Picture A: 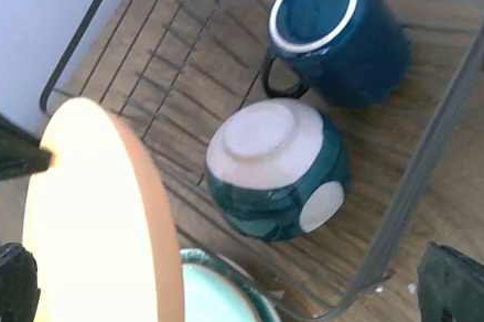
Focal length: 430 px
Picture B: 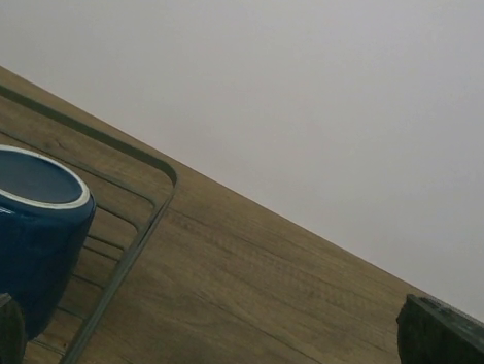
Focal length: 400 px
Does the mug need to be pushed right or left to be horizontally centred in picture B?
right

